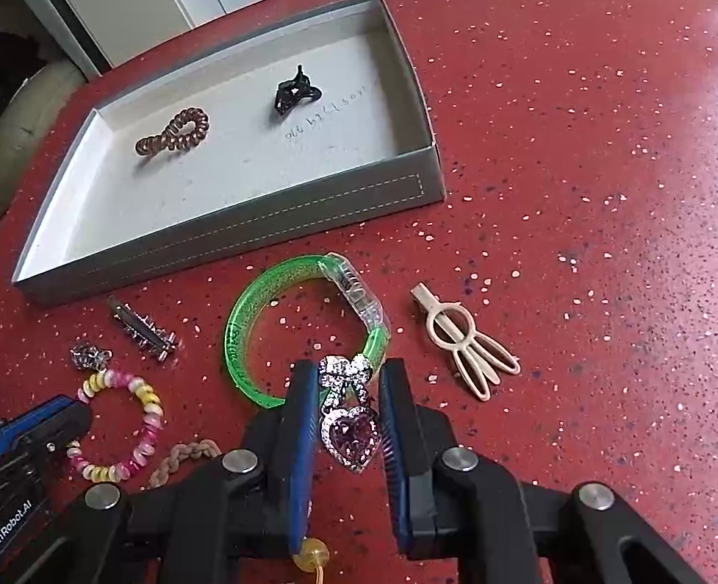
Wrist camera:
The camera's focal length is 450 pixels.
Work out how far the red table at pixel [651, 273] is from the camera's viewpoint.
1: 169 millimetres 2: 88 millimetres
1
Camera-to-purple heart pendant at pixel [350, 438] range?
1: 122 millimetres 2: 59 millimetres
1
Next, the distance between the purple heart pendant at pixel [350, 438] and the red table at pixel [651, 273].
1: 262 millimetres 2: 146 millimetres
2
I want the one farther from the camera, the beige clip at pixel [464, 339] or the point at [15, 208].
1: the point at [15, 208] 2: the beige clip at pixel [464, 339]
1
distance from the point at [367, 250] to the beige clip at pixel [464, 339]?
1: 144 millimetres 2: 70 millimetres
2
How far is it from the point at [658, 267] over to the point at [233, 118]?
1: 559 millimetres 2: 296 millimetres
2
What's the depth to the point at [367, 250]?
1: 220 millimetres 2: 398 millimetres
1
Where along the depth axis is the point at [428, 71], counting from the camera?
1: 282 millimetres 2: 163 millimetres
1
